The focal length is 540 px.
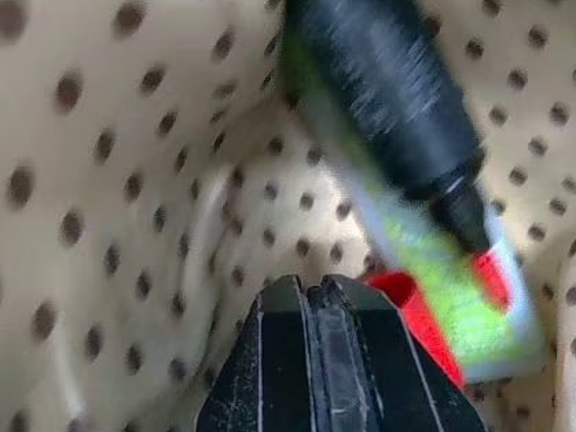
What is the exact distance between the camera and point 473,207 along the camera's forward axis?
11.9 centimetres

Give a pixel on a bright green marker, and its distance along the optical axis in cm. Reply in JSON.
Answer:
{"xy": [451, 282], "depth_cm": 13.5}

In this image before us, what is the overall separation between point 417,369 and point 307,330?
15 mm

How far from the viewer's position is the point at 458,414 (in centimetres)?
6.4

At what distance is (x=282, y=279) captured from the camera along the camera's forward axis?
86 mm

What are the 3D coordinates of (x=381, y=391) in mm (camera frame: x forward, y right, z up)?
(65, 11, -21)

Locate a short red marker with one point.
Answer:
[425, 329]

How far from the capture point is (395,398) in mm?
65

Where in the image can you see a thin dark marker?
(375, 51)

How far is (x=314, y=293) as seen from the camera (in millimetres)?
85

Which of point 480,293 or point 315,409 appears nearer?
point 315,409

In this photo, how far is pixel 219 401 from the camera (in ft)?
0.213

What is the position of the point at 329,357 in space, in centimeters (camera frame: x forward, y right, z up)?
(7.0, 0.5, -1.8)

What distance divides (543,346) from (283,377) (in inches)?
3.78

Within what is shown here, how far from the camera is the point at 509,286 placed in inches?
5.32

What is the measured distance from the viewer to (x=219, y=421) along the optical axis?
6.3 centimetres
